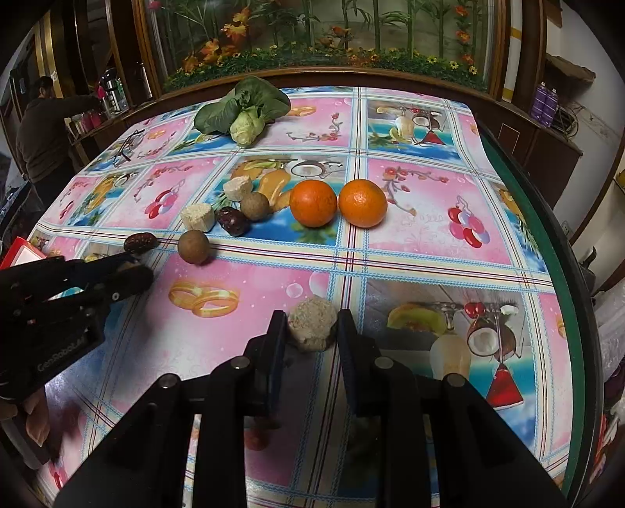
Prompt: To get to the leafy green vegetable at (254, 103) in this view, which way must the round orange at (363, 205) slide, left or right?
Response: left

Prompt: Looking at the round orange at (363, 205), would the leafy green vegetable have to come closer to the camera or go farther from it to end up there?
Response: closer

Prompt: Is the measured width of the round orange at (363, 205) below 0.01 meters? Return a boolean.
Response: false

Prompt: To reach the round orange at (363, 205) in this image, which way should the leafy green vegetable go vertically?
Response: down

